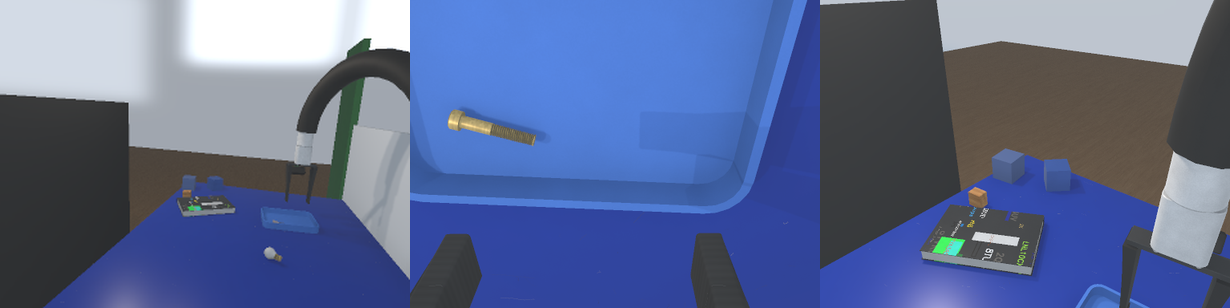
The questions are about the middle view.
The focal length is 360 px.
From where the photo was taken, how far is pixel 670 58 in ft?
0.512

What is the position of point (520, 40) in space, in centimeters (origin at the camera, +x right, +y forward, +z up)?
(-4.0, 15.3, 4.8)

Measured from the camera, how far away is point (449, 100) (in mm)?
168

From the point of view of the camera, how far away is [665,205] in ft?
0.575

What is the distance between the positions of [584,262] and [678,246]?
59 mm

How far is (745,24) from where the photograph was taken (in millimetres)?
149

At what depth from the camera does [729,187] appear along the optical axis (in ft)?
0.584

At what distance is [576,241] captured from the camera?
218 millimetres

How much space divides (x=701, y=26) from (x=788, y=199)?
10.9 cm

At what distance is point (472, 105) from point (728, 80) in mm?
117

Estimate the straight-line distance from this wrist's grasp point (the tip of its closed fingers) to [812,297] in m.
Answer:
0.206

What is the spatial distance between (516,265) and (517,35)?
5.64 inches

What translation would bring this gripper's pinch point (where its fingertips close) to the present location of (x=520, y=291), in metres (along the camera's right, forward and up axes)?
(-0.055, 0.140, -0.063)

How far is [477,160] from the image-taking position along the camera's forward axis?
7.29 inches

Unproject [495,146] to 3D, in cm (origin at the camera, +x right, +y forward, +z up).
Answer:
(-5.9, 18.1, 0.4)

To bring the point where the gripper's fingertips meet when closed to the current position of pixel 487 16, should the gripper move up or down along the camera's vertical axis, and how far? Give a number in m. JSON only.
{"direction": "up", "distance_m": 0.084}

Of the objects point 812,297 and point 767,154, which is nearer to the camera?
point 767,154

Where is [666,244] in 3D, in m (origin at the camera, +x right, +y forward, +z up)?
(0.031, 0.218, -0.054)

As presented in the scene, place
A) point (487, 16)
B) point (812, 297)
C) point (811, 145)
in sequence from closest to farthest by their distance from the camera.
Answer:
1. point (487, 16)
2. point (811, 145)
3. point (812, 297)

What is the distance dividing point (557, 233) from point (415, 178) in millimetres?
81

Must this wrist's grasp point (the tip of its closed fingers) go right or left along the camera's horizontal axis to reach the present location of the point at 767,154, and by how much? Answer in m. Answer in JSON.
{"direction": "right", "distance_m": 0.085}

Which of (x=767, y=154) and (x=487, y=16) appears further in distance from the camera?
(x=767, y=154)

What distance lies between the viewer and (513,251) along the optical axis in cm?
22.3

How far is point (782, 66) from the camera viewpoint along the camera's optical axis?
13.9cm

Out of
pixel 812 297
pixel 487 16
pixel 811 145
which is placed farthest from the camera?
pixel 812 297

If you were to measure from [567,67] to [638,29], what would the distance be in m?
0.034

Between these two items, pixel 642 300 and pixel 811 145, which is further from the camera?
pixel 642 300
